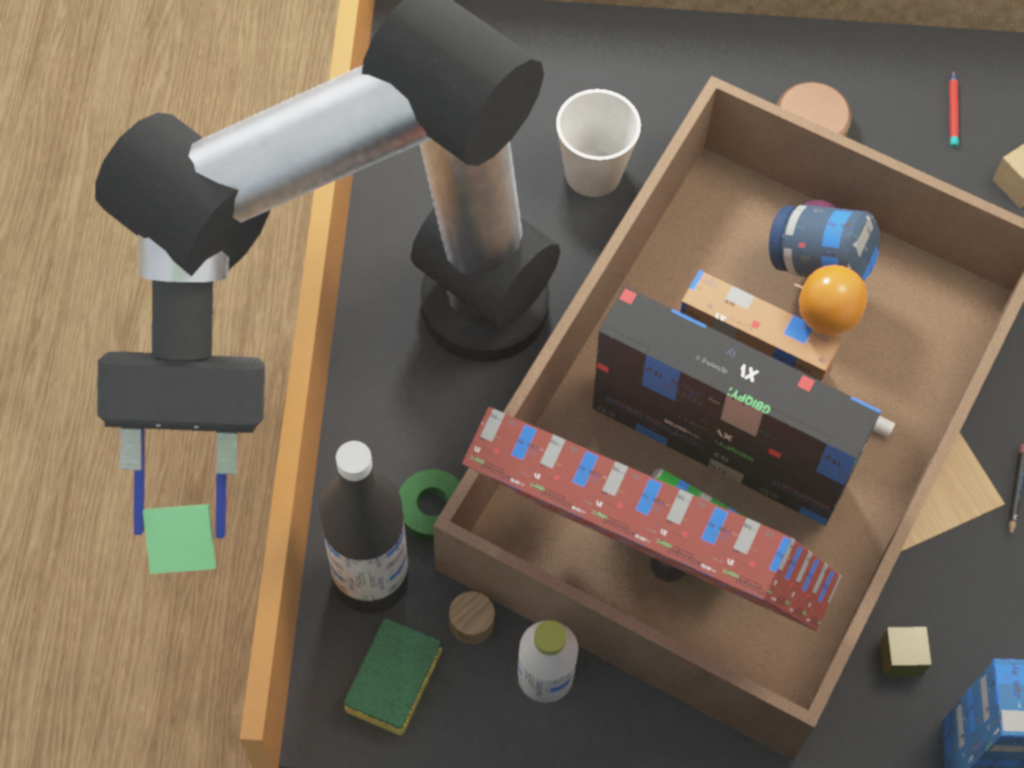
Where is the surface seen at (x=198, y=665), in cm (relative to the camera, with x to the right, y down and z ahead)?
(-46.2, 41.5, 268.1)

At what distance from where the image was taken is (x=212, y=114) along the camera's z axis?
311.0cm

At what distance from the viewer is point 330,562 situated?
1.75 m

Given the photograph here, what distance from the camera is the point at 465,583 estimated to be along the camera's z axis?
1.83m

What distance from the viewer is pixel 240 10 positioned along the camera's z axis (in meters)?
3.21

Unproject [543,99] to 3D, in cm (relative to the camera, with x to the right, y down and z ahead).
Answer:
(3.6, -32.8, 209.6)

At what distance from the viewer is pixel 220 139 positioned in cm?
156.6

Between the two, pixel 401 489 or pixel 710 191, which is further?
pixel 710 191

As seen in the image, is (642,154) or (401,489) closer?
(401,489)

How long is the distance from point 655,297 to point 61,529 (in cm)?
119.8

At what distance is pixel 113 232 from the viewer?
3.00m

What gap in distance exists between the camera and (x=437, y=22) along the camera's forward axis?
1.50 meters

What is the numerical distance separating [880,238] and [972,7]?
1.050 feet

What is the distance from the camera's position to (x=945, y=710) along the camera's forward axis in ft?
5.86

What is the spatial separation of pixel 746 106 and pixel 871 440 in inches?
15.09

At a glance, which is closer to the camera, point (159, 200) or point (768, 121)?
point (159, 200)

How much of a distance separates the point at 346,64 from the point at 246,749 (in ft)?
2.42
